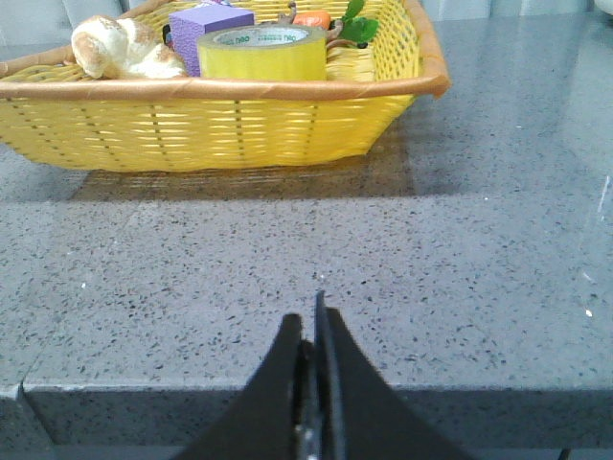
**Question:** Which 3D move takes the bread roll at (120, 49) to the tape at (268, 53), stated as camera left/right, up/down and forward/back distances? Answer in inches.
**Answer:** 4.9 inches right / 0.5 inches down / 1.3 inches back

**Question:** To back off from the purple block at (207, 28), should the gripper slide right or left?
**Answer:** right

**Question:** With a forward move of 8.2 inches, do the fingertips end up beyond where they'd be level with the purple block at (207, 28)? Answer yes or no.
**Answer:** no

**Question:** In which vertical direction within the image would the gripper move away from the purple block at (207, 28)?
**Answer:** down

